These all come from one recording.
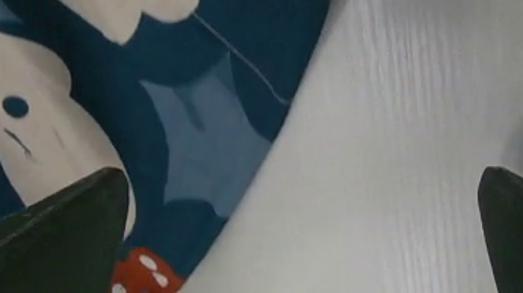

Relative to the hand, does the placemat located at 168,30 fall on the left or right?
Left.
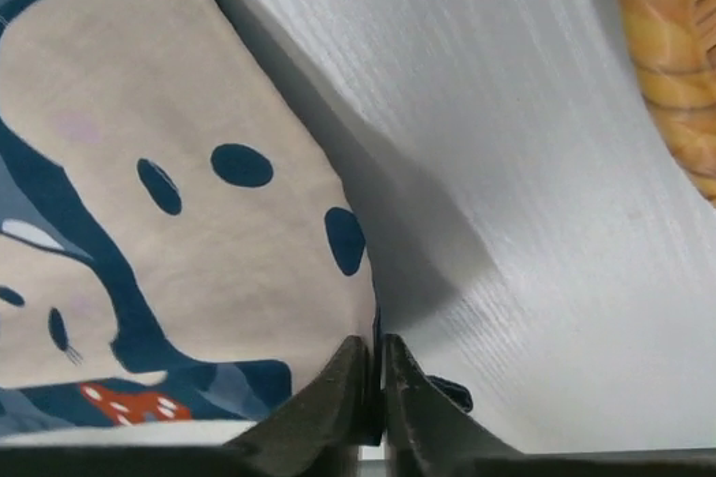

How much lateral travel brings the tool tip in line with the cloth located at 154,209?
6.6 centimeters left.
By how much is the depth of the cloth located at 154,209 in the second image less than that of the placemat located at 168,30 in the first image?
5.0 centimeters.
